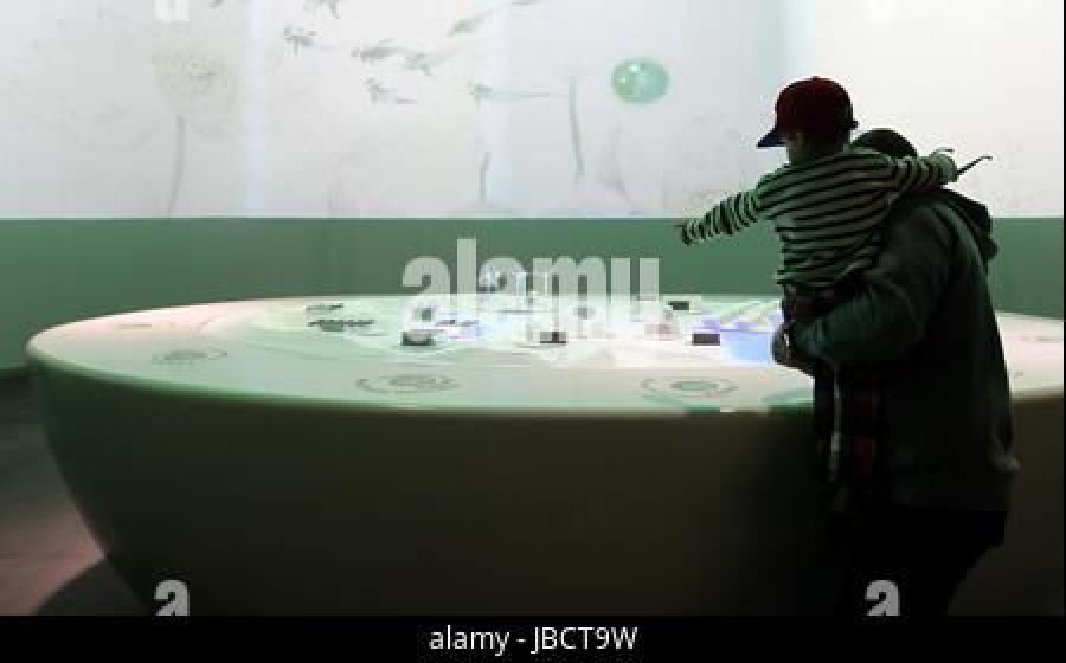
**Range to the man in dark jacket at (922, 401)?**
3.122m

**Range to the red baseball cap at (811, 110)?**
3.083m

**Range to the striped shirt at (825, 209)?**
3.119m

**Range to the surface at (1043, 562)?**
3.747m

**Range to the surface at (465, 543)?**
3.445m

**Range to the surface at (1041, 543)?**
3.691m

